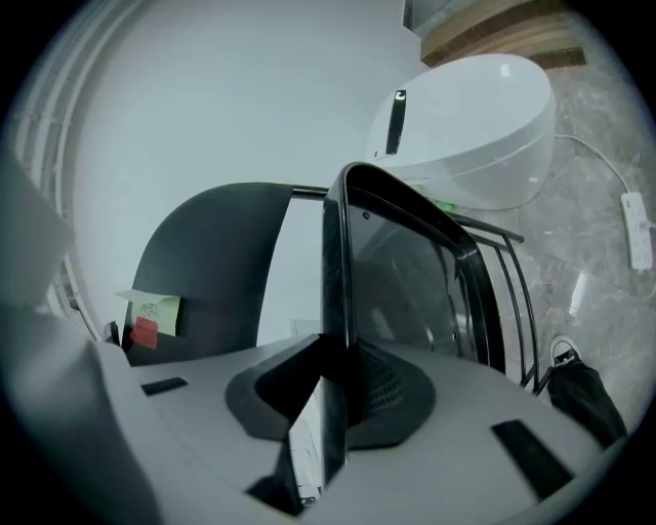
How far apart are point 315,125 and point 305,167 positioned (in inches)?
9.05

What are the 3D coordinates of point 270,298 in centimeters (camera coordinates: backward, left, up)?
(-86.5, 34.7, -23.4)

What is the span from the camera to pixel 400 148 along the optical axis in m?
0.434

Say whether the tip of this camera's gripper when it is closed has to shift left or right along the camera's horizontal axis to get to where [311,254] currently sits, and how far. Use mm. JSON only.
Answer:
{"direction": "left", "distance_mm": 92}

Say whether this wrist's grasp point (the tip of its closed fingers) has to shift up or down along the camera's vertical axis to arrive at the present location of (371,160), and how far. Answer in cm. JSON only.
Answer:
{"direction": "up", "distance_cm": 46.6}

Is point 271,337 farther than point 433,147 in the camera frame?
Yes

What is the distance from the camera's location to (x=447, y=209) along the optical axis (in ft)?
2.355

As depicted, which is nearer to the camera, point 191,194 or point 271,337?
point 191,194

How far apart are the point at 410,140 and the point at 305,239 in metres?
0.631

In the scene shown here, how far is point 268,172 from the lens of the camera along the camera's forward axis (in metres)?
0.657

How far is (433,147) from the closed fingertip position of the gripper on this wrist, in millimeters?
521

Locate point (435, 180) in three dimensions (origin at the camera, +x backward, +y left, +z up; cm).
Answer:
(-42.5, -35.3, 26.1)

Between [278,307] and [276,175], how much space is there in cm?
73.0

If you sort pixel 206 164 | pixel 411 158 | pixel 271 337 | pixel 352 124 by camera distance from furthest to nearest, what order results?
pixel 271 337
pixel 352 124
pixel 206 164
pixel 411 158

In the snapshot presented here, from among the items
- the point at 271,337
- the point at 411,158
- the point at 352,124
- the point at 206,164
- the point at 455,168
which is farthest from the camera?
the point at 271,337

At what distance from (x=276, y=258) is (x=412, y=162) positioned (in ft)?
2.394

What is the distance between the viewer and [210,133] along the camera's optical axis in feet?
1.683

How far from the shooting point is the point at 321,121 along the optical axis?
631 mm

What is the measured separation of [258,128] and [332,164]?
40.8 centimetres

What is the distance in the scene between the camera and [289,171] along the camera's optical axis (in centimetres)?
68.2

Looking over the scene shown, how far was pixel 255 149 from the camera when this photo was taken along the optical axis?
1.984 feet

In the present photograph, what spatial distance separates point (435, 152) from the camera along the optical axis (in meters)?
0.324

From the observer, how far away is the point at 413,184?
0.525 meters

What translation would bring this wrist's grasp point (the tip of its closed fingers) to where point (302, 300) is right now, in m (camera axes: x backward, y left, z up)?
(-0.814, 0.153, -0.202)

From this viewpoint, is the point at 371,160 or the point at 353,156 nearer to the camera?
the point at 371,160

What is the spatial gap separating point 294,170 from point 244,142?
0.286m

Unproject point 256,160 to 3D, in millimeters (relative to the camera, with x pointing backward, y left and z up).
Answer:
(-624, 343, 469)
